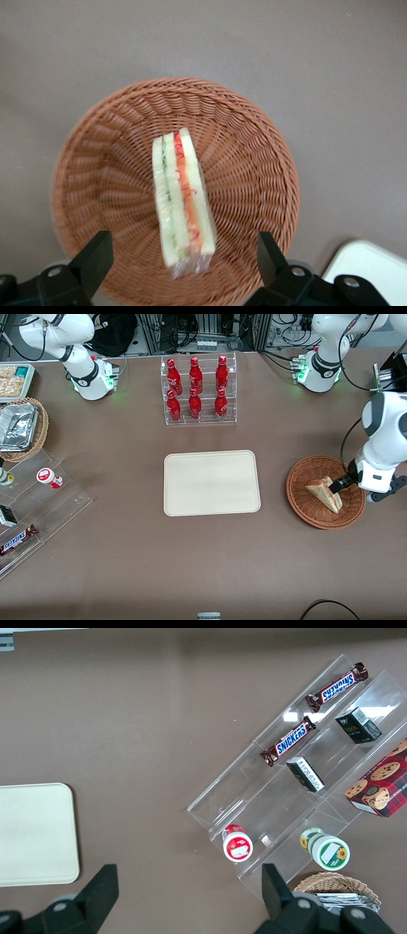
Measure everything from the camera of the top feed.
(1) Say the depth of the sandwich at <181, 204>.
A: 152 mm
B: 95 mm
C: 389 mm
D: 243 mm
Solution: D
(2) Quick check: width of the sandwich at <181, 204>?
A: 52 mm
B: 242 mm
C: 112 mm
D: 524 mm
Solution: A
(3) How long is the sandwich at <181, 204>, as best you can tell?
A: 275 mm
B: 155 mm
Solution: B
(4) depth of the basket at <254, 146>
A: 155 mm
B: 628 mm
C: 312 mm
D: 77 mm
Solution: C
